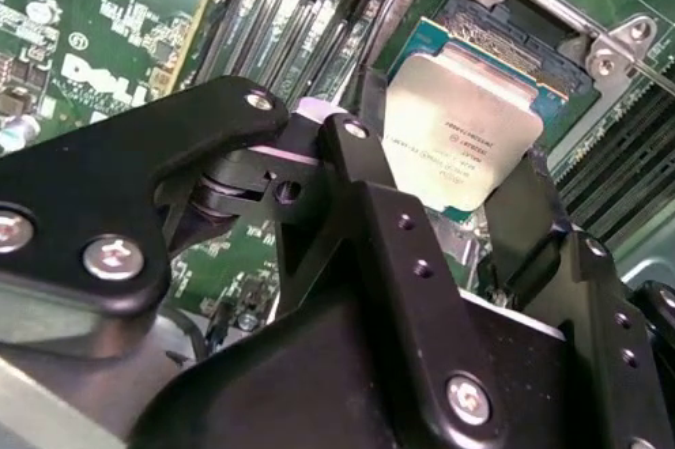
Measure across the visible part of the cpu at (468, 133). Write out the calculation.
True span: about 4.2 cm
Endpoints: (388, 85), (516, 162)
Apparent span = sqrt((516 - 388)^2 + (162 - 85)^2) = 149 px
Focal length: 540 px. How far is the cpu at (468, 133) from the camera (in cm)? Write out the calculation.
Distance from the camera = focal length * true span / apparent span = 540 * 4.2 / 149 = 15.2 cm
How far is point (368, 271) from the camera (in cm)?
7.8
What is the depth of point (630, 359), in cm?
8.6
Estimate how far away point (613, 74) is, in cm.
15.7
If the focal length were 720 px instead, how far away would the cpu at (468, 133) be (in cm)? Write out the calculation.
Distance from the camera = focal length * true span / apparent span = 720 * 4.2 / 149 = 20.3 cm
